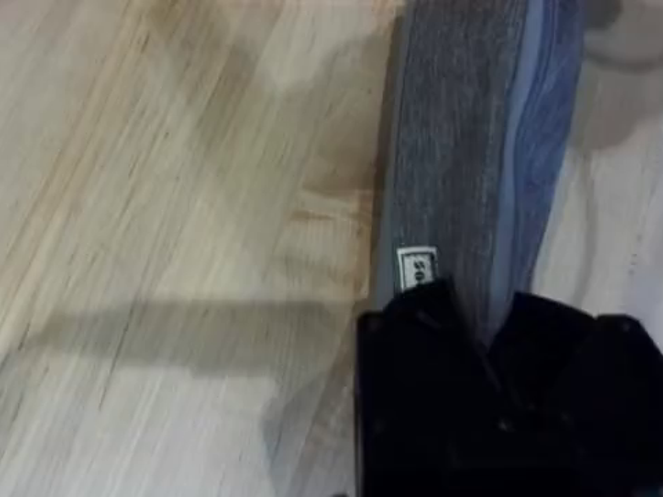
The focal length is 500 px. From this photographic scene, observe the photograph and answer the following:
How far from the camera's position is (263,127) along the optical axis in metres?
0.259

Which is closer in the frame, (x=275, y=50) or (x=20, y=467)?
(x=20, y=467)

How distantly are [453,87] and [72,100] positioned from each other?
0.181 meters

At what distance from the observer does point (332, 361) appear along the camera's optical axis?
0.793ft

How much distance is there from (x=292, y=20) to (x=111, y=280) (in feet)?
0.539

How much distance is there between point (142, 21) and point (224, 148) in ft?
0.259

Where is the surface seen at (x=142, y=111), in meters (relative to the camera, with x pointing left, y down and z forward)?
(0.093, -0.068, 0.252)

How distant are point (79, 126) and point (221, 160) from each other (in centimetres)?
6.9

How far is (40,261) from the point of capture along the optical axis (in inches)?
9.16

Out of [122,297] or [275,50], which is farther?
[275,50]

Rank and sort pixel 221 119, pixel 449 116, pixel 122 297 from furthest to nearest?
1. pixel 221 119
2. pixel 122 297
3. pixel 449 116

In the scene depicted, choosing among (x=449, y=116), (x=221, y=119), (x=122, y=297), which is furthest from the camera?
(x=221, y=119)

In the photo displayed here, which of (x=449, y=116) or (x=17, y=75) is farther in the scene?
(x=17, y=75)

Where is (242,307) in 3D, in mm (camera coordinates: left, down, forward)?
(42, 28, 241)

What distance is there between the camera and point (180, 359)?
0.233 m

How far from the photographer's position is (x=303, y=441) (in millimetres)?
233

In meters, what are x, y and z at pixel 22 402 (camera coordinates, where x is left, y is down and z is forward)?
(0.134, 0.067, 0.221)

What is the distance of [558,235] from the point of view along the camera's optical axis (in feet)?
0.887

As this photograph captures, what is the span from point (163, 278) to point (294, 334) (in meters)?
0.067

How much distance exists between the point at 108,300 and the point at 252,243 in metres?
0.070

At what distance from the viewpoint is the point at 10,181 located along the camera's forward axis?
23.8 centimetres

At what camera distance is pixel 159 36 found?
0.261 metres

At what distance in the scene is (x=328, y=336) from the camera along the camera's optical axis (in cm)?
24.4
